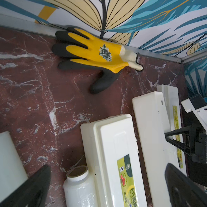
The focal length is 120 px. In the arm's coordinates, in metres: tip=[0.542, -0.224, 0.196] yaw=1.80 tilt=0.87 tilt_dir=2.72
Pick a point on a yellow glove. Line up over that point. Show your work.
Yellow glove: pixel (96, 53)
Spot straight below the gripper: (57, 144)
Error right in the picture ≈ 0.067 m
Error up in the picture ≈ 0.194 m
Picture right, in the arm's axes = (cos(yaw), sin(yaw)) = (cos(1.80), sin(1.80)) = (-0.227, 0.974)
Picture up, in the arm's axes = (-sin(yaw), cos(yaw)) = (-0.974, -0.227)
Move = error right × picture right + error up × picture up = 0.067 × (-0.227, 0.974) + 0.194 × (-0.974, -0.227) = (-0.204, 0.021) m
New position = tip + move = (0.542, -0.224) + (-0.204, 0.021) = (0.338, -0.203) m
Length of the move = √((-0.204)² + 0.021²) = 0.205 m
Lined up before the move (within 0.02 m)? 0.205 ≥ 0.02, so no
